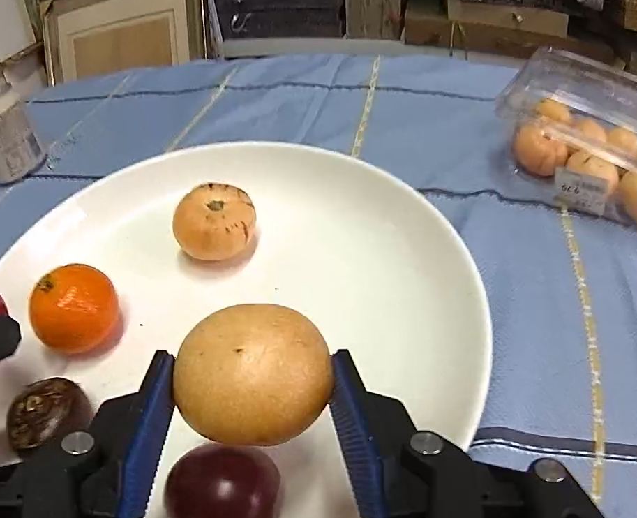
Which is closer: pixel 434,63, pixel 244,5?
Options: pixel 244,5 | pixel 434,63
pixel 434,63
Taking depth into account, what's the distance between pixel 311,310 and pixel 244,5?
Options: 372 mm | 549 mm | 1201 mm | 812 mm
1201 mm
Is pixel 38,2 in front of pixel 142,491, as seen from the camera?
Options: Yes | No
No
Estimate the distance between the camera and pixel 288,433.
Options: 104 mm | 34 mm | 20 mm | 60 mm
104 mm
Between pixel 311,310 and pixel 577,218, which is further from where the shot was taken?
Options: pixel 577,218 | pixel 311,310
pixel 577,218
How far is it from pixel 288,433 over to pixel 577,218?
Options: 24 mm | 52 mm | 247 mm | 113 mm
247 mm
Determine the distance from pixel 142,491 to pixel 434,63.
Options: 473 mm | 1431 mm | 823 mm
473 mm
